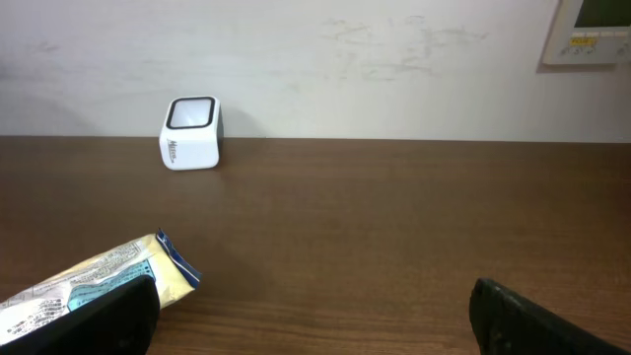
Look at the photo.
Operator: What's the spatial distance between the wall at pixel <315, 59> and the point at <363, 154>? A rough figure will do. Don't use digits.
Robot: Eighteen centimetres.
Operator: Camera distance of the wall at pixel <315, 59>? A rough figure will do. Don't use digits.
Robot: Fifty-five centimetres.
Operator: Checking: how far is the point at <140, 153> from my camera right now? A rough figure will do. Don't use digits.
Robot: Fifty-nine centimetres.
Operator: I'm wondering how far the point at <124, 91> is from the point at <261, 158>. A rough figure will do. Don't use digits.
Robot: Thirty-one centimetres.
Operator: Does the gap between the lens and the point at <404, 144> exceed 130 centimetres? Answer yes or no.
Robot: No.
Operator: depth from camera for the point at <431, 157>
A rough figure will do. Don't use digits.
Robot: Fifty-five centimetres.
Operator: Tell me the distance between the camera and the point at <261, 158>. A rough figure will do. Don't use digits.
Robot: Fifty-six centimetres.
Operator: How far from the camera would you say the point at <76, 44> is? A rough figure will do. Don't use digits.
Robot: Fifty-eight centimetres.
